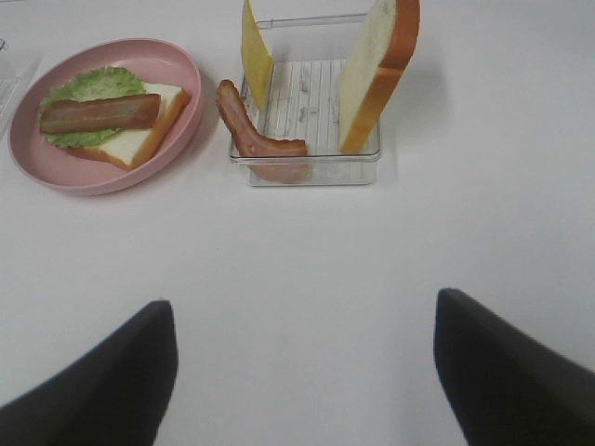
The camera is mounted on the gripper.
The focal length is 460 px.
Question: Turn this picture through a half turn: is the bacon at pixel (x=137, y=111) then on the right or left of it?
Answer: Right.

Question: If the camera wanted to lean toward the bacon, which way would it lean, right or left?
Answer: Left.

